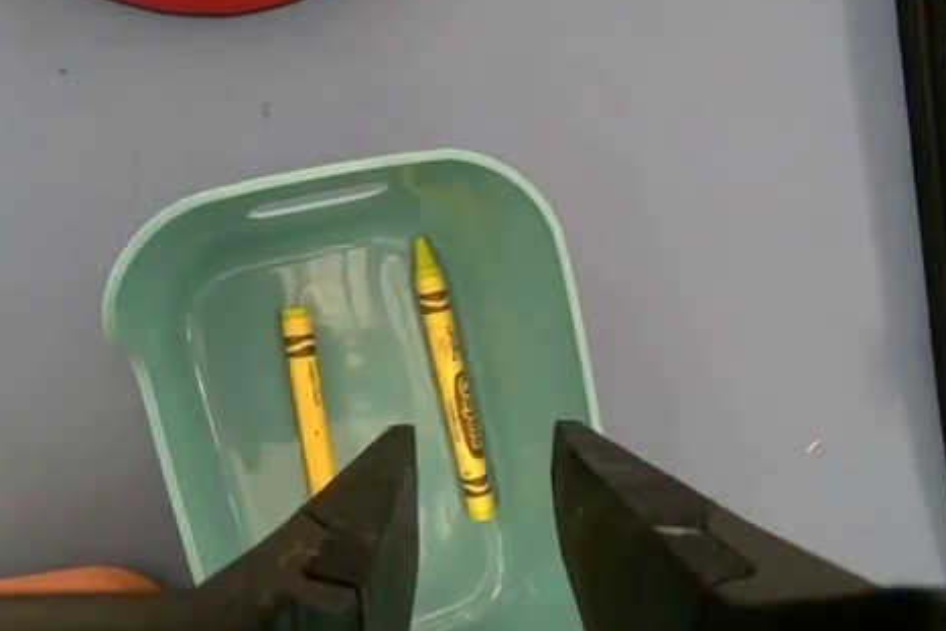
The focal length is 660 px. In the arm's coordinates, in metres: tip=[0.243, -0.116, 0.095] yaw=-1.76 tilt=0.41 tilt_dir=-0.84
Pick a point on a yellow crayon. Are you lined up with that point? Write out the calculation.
Yellow crayon: at (431, 285)
Going straight down, the gripper lands at: (372, 406)
Error right in the image ≈ 0.016 m
Error up in the image ≈ 0.037 m
Image right, in the arm's axes = (cos(yaw), sin(yaw)) = (cos(-1.76), sin(-1.76)) = (-0.188, -0.982)
Image up, in the arm's axes = (-sin(yaw), cos(yaw)) = (0.982, -0.188)
Move = error right × image right + error up × image up = 0.016 × (-0.188, -0.982) + 0.037 × (0.982, -0.188) = (0.033, -0.023) m
Target = tip + move = (0.243, -0.116) + (0.033, -0.023) = (0.276, -0.139) m
Distance to move = √(0.033² + (-0.023)²) = 0.040 m
Lined up (within 0.02 m)? 0.040 ≥ 0.02, so no
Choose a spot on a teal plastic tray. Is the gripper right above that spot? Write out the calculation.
Teal plastic tray: at (295, 238)
Going straight down, the gripper lands at: (372, 406)
Error right in the image ≈ -0.024 m
Error up in the image ≈ 0.049 m
Image right, in the arm's axes = (cos(yaw), sin(yaw)) = (cos(-1.76), sin(-1.76)) = (-0.188, -0.982)
Image up, in the arm's axes = (-sin(yaw), cos(yaw)) = (0.982, -0.188)
Move = error right × image right + error up × image up = -0.024 × (-0.188, -0.982) + 0.049 × (0.982, -0.188) = (0.053, 0.014) m
Target = tip + move = (0.243, -0.116) + (0.053, 0.014) = (0.296, -0.102) m
Distance to move = √(0.053² + 0.014²) = 0.055 m
Lined up (within 0.02 m)? 0.055 ≥ 0.02, so no
